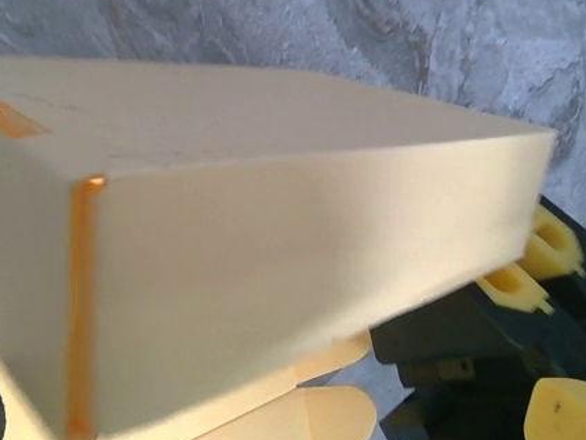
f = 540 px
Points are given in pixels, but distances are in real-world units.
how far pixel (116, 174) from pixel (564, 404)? 7.4 cm
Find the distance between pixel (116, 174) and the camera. 6.4 cm
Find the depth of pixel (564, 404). 8.6 cm
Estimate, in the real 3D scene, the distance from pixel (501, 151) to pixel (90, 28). 12.7 cm
